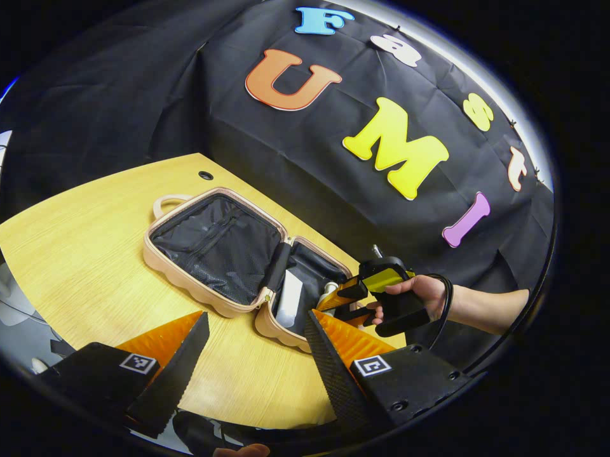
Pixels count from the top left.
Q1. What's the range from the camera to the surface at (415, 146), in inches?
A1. About 22.6 in.

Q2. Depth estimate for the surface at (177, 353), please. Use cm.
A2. About 6.9 cm.

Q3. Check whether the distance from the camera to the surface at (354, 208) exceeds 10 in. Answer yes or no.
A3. Yes.

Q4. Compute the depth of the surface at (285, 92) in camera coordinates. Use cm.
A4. About 53.0 cm.

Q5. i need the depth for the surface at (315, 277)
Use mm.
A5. About 529 mm.

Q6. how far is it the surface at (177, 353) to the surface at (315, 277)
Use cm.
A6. About 47.5 cm.

